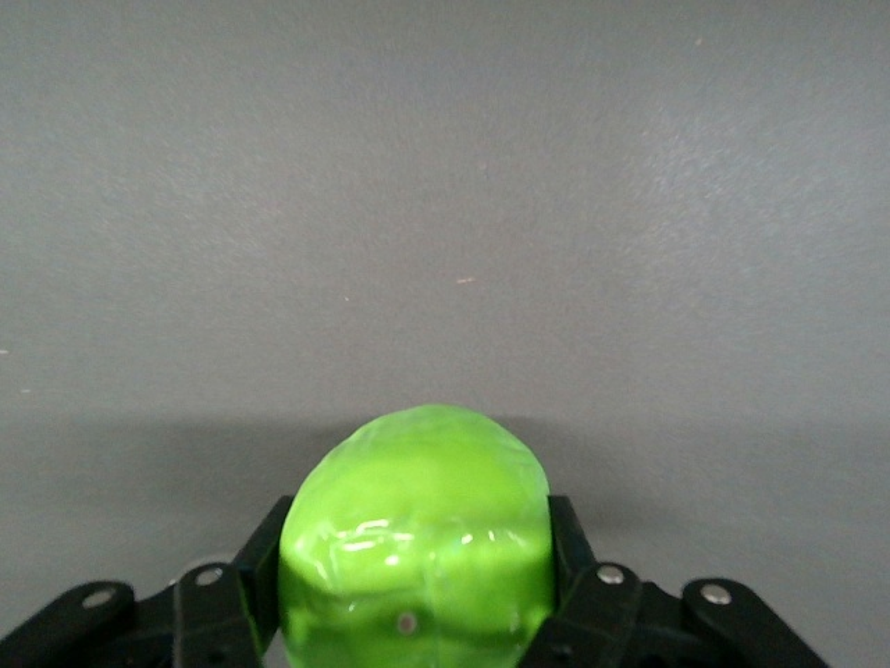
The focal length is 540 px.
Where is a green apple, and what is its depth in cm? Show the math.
Location: (419, 553)
Endpoints: (281, 536), (549, 536)
Apparent size = 549 - 281 = 268 px
True size ≈ 6.5 cm
Distance from the camera = focal length · true size / apparent size = 540 · 6.5 / 268 = 13.1 cm
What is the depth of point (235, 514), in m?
0.20
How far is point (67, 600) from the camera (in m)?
0.10
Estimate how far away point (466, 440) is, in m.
0.14
